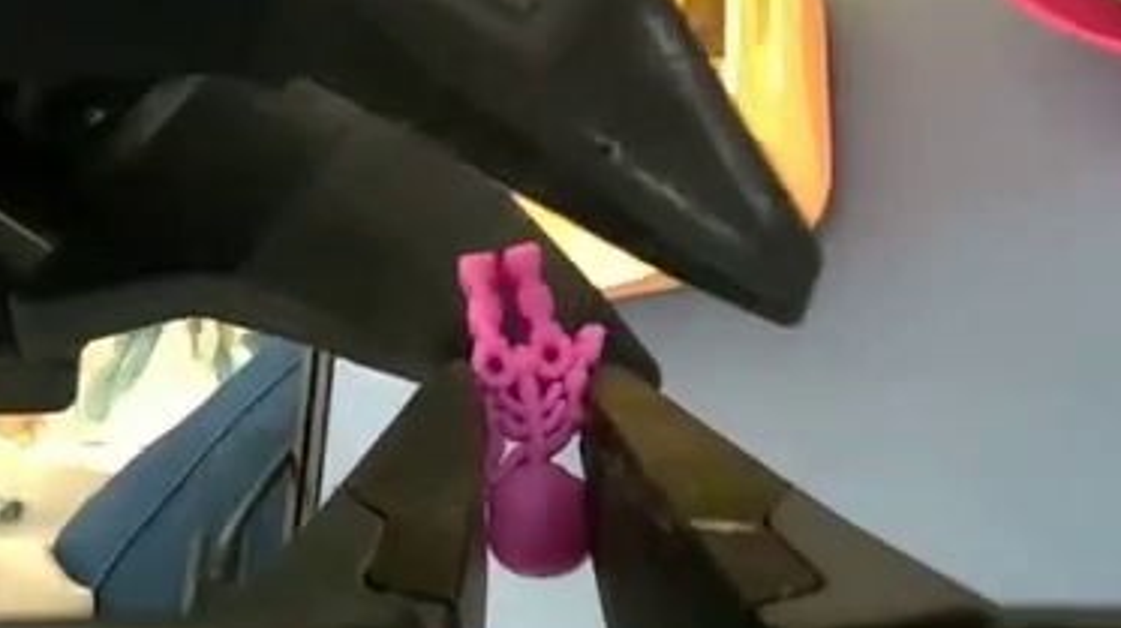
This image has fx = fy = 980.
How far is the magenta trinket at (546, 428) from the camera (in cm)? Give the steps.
Physical size: about 3.5 cm
Endpoints: (526, 243), (563, 572)
Size in pixels = sqrt((563 - 526)^2 + (572 - 243)^2) = 331 px
Depth = focal length * physical size / size in pixels = 980 * 3.5 / 331 = 10.4 cm
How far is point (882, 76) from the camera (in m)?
0.239
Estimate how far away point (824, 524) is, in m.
0.067
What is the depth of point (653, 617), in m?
0.082
